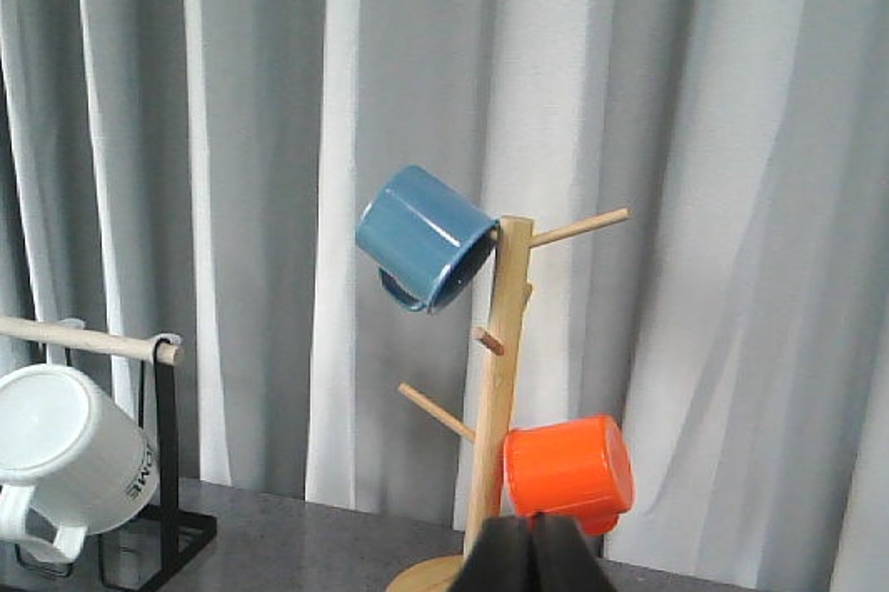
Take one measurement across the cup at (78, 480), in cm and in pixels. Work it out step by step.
Physical size ≈ 11.8 cm
Edges: (78, 372), (78, 552)
Apparent size = 552 - 372 = 180 px
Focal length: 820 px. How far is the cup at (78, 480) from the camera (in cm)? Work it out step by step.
Depth = focal length · physical size / apparent size = 820 · 11.8 / 180 = 53.8 cm
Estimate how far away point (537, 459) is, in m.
0.53
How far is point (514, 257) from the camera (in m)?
0.52
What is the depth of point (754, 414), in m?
0.64
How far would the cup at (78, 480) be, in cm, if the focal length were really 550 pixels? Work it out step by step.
Depth = focal length · physical size / apparent size = 550 · 11.8 / 180 = 36.1 cm
